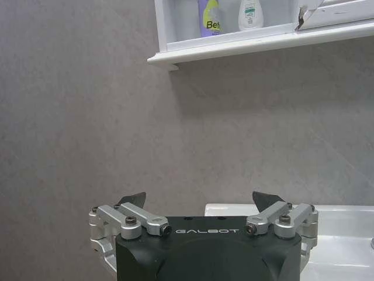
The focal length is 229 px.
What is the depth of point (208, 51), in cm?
45.2
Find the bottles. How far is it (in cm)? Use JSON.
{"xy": [209, 10], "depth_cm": 48.1}
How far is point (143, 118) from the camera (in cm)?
64.0
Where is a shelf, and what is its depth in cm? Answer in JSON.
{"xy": [233, 44], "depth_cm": 43.8}
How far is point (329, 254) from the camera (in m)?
0.485
